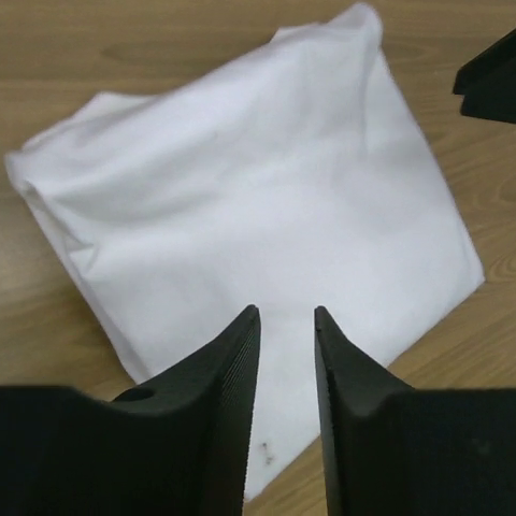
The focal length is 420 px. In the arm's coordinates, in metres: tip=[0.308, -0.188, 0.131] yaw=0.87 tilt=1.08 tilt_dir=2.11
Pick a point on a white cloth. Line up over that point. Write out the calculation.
White cloth: at (276, 183)
Going straight down, the gripper lands at: (204, 314)
Gap right in the picture ≈ 0.040 m
Gap up in the picture ≈ 0.077 m
Picture right, in the arm's axes = (cos(yaw), sin(yaw)) = (cos(0.87), sin(0.87)) = (0.645, 0.764)
Picture up, in the arm's axes = (-sin(yaw), cos(yaw)) = (-0.764, 0.645)
Move = gap right × picture right + gap up × picture up = 0.040 × (0.645, 0.764) + 0.077 × (-0.764, 0.645) = (-0.033, 0.080) m
Goal = tip + move = (0.308, -0.188) + (-0.033, 0.080) = (0.275, -0.108) m
Distance to move = √((-0.033)² + 0.080²) = 0.087 m
Already lined up (within 0.02 m)? 0.087 ≥ 0.02, so no
